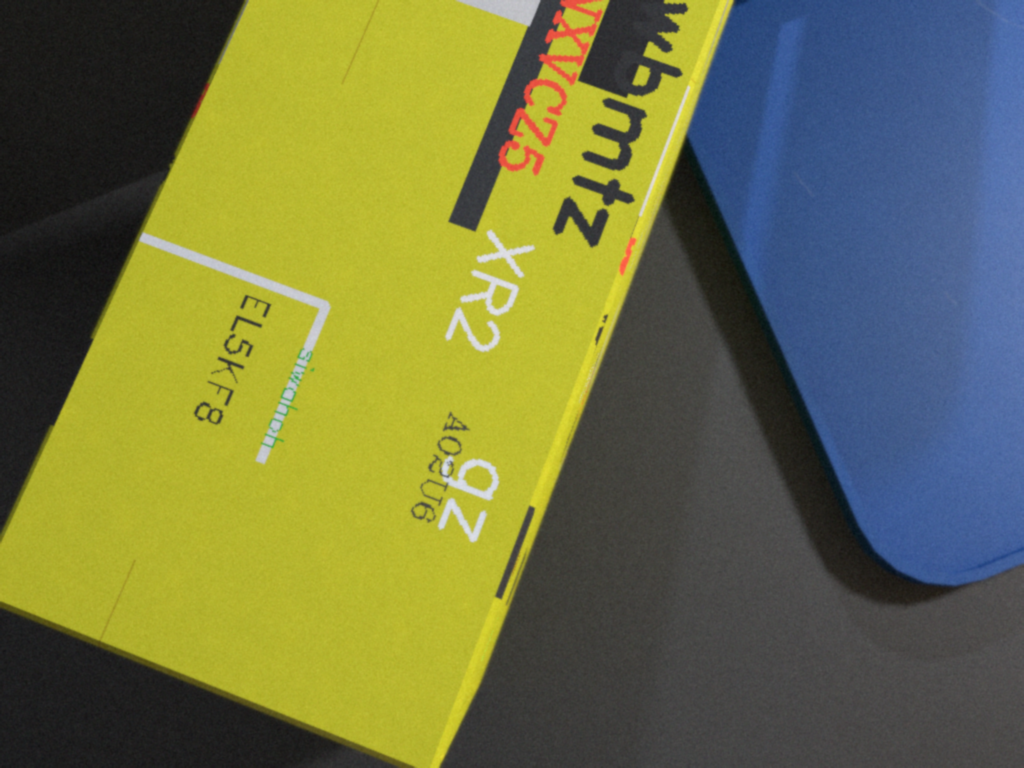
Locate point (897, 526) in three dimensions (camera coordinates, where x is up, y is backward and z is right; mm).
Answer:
(-42, -358, 114)

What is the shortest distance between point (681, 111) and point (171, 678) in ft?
0.851

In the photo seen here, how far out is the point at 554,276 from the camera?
155 mm

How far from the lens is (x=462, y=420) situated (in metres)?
0.151

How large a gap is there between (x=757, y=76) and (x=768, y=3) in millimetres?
26

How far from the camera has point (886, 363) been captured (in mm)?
367

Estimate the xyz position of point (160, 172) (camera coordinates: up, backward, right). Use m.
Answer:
(0.067, -0.382, -0.111)

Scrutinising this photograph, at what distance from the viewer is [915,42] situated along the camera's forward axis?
387 millimetres

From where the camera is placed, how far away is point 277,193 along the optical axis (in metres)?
0.157

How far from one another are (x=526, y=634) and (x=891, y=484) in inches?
4.62

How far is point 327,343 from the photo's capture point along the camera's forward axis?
0.503 ft

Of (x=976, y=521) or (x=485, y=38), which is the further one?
(x=976, y=521)

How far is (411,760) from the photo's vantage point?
144mm

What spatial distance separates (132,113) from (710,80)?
17.7 cm

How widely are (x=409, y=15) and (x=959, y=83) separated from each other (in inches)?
10.85

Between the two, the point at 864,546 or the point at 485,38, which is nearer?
the point at 485,38

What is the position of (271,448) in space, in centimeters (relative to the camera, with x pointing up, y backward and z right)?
(-0.8, -15.1, -3.0)

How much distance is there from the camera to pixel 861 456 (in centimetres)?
36.2

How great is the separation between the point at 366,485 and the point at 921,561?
0.252 m

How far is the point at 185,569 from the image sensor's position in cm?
14.8
